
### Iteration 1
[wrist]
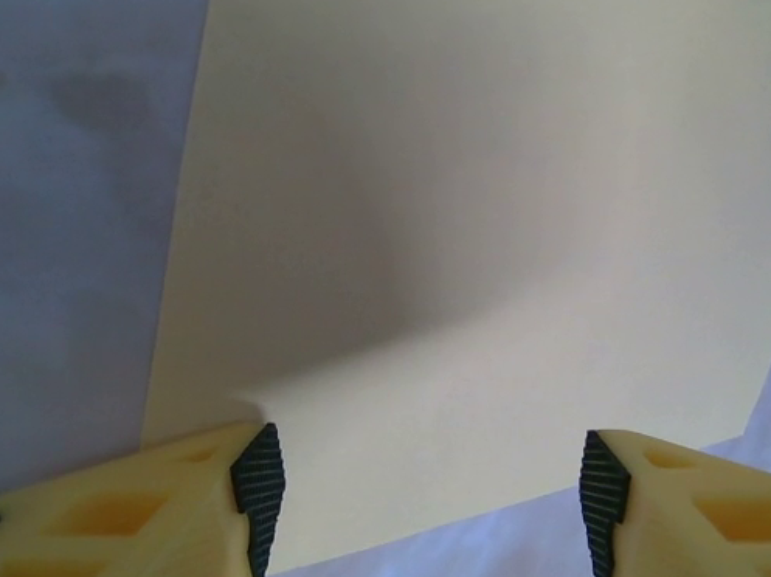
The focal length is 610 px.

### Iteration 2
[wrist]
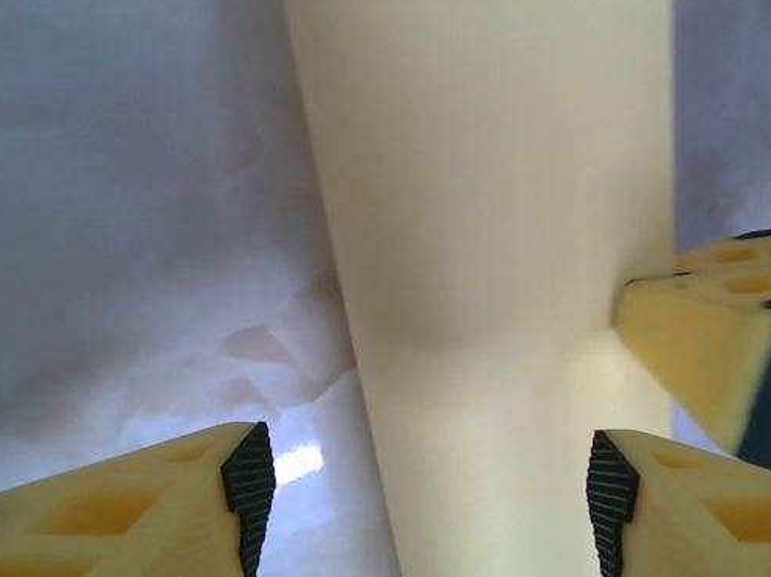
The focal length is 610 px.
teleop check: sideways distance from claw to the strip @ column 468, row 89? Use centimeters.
Right: 0.7 cm.
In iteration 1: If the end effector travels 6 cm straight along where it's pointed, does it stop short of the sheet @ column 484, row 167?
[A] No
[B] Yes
A
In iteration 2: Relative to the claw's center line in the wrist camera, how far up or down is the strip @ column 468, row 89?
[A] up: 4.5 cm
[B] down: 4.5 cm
A
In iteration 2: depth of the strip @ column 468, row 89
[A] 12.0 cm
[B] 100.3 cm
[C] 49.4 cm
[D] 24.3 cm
A
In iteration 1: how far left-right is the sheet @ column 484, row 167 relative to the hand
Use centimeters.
Right: 0.9 cm.
